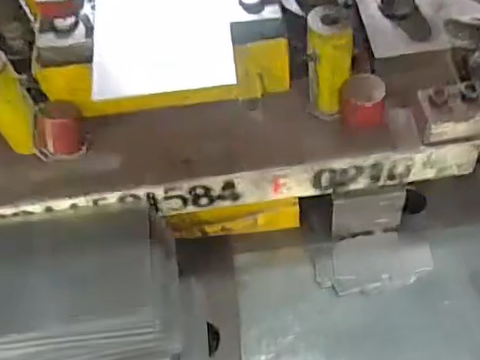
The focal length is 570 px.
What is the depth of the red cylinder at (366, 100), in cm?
53.9
